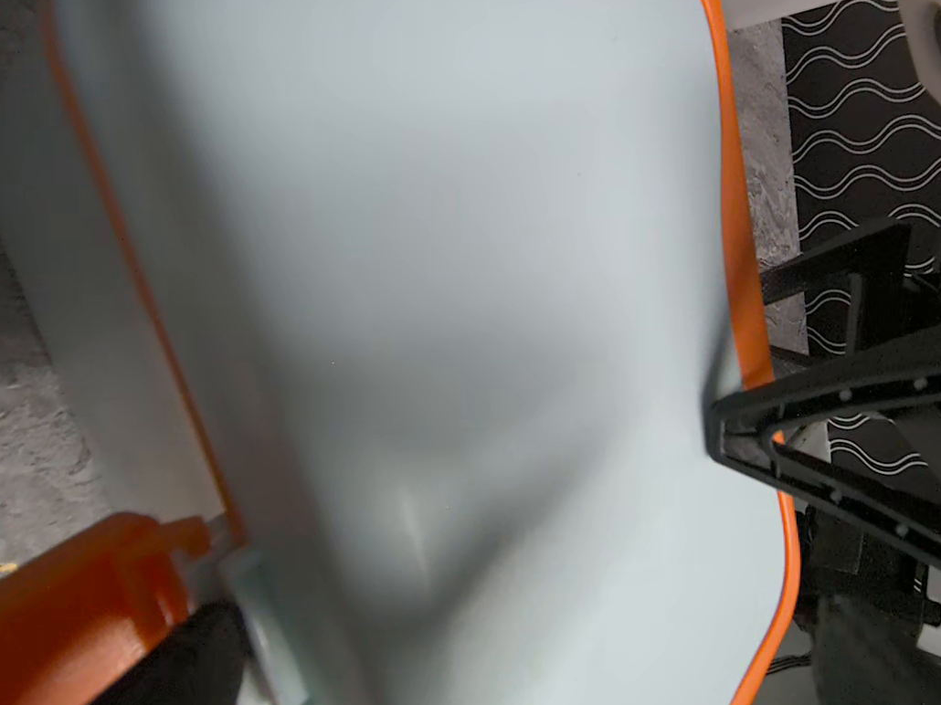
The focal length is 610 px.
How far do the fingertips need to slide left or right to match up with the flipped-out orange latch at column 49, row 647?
Left: 66mm
